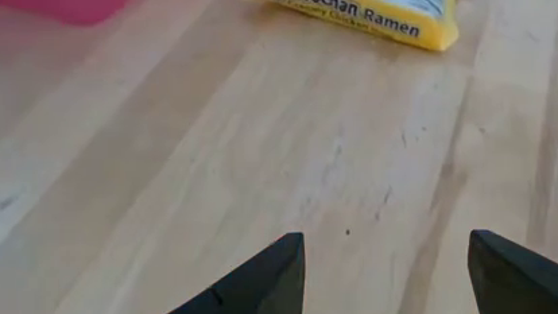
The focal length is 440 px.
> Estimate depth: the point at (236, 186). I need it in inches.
9.0 in.
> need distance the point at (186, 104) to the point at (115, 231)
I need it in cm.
8.5 cm.
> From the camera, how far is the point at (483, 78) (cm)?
25.6 cm.
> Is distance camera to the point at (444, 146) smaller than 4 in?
No.
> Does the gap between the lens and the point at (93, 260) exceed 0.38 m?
No.
